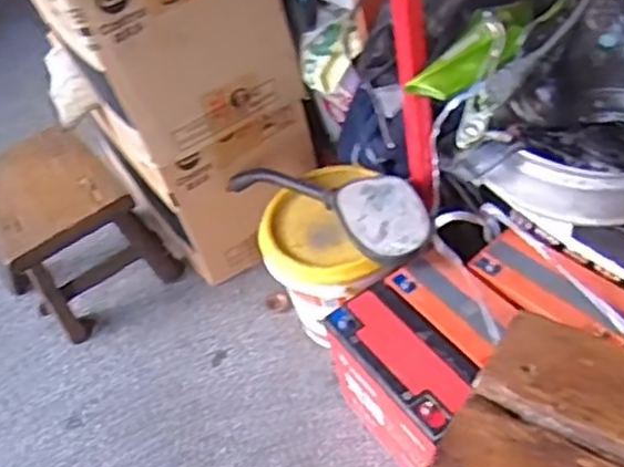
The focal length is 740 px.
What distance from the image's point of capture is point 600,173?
0.633m

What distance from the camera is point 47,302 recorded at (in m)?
0.975

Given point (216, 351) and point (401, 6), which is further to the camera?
point (216, 351)

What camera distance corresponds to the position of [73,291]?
39.21 inches

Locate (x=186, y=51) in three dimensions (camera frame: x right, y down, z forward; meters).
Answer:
(-0.129, -0.188, 0.779)

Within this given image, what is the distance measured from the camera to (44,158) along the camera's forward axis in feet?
3.324

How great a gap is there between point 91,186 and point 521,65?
561 mm

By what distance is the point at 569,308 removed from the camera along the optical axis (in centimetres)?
71.8

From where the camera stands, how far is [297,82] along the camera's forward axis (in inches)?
34.42

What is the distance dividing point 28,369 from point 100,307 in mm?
123

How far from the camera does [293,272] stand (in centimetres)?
83.0

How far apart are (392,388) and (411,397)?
21mm

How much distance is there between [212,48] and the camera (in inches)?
31.15

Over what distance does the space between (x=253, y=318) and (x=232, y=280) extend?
0.077 m

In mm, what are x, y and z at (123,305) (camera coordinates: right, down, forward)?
(-262, 101, 1038)

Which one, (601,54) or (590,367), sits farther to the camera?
(601,54)

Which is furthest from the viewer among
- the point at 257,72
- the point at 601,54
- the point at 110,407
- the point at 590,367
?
the point at 110,407

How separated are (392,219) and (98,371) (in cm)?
45.6

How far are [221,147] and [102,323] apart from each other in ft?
1.006

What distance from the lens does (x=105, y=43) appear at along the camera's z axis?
2.375 ft

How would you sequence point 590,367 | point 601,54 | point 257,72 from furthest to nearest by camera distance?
point 257,72 > point 601,54 > point 590,367

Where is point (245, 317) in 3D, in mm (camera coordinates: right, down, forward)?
(-89, 112, 993)

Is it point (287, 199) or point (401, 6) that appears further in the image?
point (287, 199)
